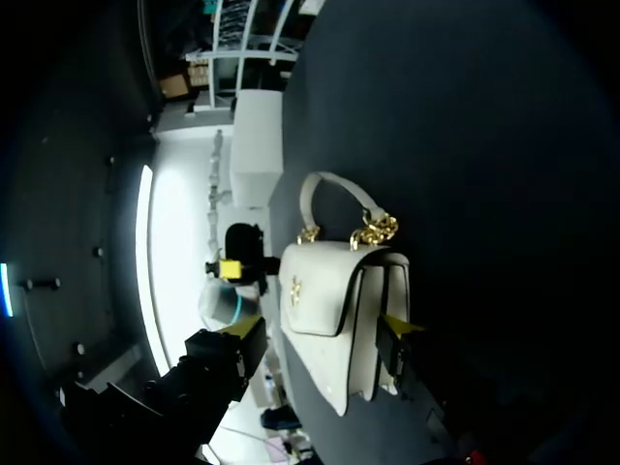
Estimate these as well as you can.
- What's the camera's distance to the small gold clasp at <294, 290> in mm?
= 206
- Given the spot at pixel <226, 83> and the spot at pixel <470, 148>, return the one farther from the camera.
= spot at pixel <226, 83>
- How far from the camera would you say the spot at pixel <191, 176> is in mm?
= 2642
